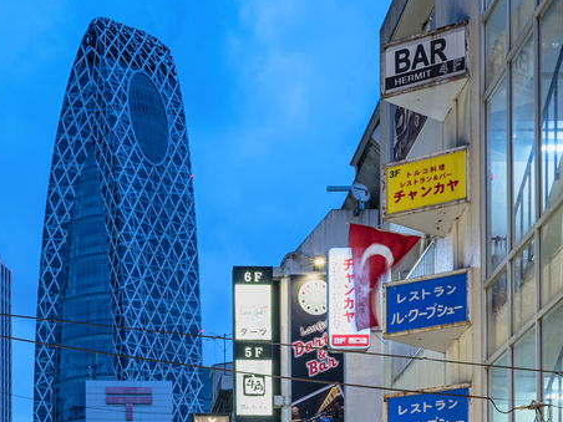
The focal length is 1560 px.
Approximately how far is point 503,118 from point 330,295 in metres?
10.5

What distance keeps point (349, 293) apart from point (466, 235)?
778 cm

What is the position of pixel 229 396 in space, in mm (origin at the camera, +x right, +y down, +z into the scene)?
(-1858, 6723, 56290)

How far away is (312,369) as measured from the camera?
136ft

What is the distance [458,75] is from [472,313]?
3563 millimetres

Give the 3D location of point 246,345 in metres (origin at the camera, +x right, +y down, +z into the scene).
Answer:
(-0.90, 3.43, 39.73)

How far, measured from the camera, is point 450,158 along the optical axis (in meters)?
23.4

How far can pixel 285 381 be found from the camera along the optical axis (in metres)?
44.5

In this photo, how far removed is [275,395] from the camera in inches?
1710

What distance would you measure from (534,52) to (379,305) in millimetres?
9236

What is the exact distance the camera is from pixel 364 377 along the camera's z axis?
3511 cm

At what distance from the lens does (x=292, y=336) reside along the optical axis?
135 ft

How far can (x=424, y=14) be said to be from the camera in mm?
29714

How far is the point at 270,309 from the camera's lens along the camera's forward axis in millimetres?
40292

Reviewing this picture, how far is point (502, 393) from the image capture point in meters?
21.2

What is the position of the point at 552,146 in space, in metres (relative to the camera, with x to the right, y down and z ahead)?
(3.21, -0.76, 19.17)

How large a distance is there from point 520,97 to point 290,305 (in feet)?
67.8
